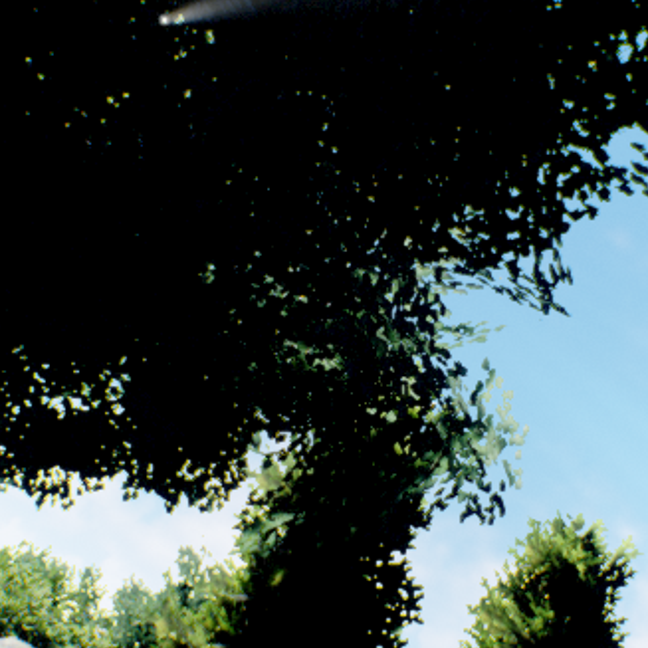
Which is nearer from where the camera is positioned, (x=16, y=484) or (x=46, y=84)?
(x=46, y=84)

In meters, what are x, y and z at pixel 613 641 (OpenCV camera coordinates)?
(13.38, 14.65, 27.06)

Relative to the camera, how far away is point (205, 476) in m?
17.6

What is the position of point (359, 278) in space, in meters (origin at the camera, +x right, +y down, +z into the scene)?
(1.07, -1.23, 17.87)

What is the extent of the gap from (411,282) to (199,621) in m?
13.3

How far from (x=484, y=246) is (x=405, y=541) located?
13.2m

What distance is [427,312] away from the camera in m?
12.1

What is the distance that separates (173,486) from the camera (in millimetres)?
17769

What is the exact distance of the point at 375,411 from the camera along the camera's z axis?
2044 centimetres

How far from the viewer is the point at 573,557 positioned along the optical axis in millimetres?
29407

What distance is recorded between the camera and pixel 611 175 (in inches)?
427

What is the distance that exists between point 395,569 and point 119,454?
8.75 meters

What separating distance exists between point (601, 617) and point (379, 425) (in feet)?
62.3

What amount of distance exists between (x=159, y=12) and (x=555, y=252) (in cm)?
1491

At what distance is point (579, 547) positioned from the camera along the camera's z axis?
30692 mm

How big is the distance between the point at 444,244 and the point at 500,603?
23.2 metres

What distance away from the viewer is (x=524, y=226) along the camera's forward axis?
34.2 ft

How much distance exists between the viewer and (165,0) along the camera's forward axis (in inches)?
916

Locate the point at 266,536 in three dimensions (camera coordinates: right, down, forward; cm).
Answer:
(-178, 685, 2017)
